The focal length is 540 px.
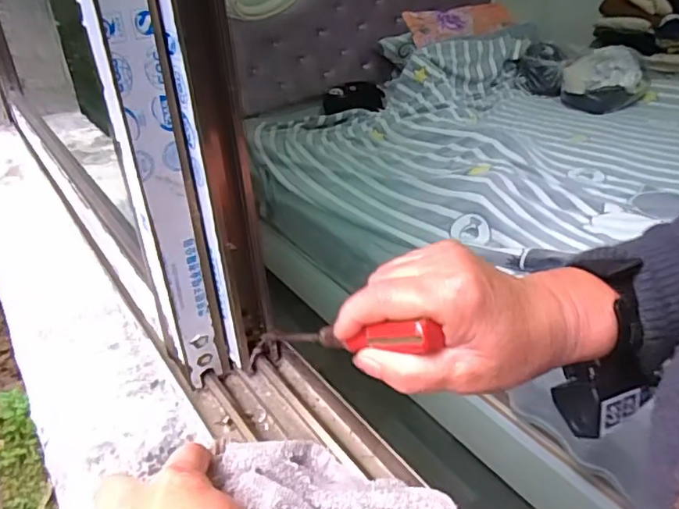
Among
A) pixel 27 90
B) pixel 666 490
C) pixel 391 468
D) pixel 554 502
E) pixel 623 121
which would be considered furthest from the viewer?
pixel 623 121

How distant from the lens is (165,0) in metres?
0.265

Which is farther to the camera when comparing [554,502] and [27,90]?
[554,502]

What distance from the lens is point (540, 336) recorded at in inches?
11.11

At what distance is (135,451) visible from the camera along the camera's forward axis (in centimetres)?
38.4

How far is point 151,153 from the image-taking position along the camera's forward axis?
0.305m

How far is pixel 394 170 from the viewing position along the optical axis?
1.665m

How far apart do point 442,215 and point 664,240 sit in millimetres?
1034

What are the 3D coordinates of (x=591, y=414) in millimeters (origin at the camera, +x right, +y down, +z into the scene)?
(146, 91, 324)

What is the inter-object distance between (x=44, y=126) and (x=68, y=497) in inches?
20.56

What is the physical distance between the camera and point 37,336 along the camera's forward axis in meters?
0.496

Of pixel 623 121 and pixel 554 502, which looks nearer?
pixel 554 502

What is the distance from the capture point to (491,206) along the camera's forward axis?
1.338 m

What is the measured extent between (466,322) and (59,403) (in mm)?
328

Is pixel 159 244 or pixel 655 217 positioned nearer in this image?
pixel 159 244

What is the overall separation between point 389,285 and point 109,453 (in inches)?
9.35

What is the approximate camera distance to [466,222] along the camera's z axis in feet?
4.307

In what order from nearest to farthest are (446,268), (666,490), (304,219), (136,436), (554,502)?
1. (666,490)
2. (446,268)
3. (136,436)
4. (554,502)
5. (304,219)

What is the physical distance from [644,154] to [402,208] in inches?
33.70

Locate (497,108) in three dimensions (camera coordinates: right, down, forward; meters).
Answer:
(0.650, -0.607, 2.139)

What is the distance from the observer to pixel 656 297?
29.7cm

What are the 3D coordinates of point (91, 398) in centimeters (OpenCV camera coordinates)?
(-18.9, 10.7, 42.5)

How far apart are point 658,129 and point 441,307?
2.017 m
